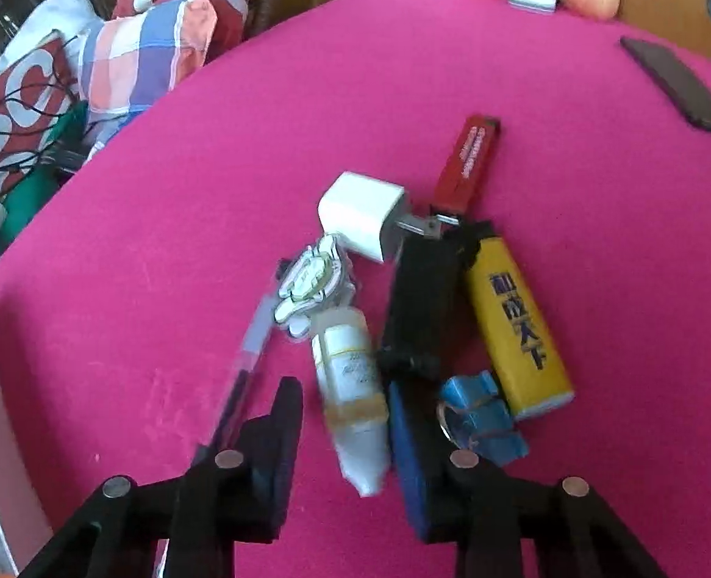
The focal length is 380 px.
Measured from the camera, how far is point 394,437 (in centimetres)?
10.0

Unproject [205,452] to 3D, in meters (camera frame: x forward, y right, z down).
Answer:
(0.116, -0.052, 0.057)

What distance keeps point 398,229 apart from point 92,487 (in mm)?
173

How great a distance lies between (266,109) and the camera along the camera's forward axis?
9.70 inches

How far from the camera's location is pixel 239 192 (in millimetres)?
199

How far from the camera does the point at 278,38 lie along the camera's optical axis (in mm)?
334

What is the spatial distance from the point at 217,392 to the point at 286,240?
0.250 feet

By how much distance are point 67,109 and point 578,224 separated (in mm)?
737

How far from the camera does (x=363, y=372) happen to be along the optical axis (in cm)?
10.9

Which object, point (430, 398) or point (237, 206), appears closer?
point (430, 398)

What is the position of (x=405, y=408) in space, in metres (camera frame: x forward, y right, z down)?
(0.094, 0.013, 0.031)

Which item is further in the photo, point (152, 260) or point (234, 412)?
point (152, 260)

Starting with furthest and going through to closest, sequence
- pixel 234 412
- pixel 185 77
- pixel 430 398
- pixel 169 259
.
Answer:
pixel 185 77 → pixel 169 259 → pixel 234 412 → pixel 430 398

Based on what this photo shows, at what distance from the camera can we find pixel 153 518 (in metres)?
0.06

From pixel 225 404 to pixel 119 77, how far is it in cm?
46.8

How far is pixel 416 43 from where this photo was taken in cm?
27.8

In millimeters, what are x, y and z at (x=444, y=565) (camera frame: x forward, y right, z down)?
(92, 29, 86)

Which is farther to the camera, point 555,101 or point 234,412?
point 555,101

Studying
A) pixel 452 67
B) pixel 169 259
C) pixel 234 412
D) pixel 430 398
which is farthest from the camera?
pixel 452 67

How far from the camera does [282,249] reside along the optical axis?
170mm

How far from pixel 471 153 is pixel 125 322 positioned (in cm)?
19.1

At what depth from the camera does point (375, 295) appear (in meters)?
0.15

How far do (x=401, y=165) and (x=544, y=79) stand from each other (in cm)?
15.5
